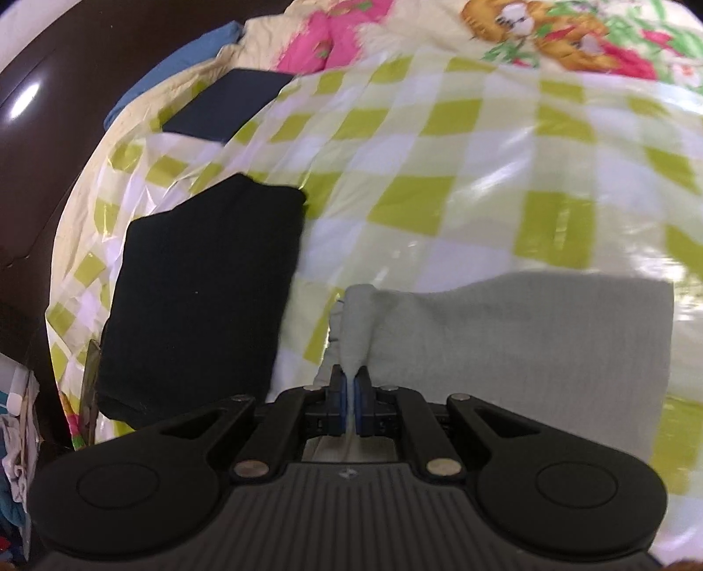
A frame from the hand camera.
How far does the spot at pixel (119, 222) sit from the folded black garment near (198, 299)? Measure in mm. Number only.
331
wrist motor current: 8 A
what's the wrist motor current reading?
The wrist motor current is 8 A.
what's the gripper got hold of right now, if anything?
a grey cloth
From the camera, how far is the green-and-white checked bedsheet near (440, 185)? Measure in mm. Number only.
233
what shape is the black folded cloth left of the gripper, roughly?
roughly rectangular
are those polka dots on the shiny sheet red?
no, it has green and white checks
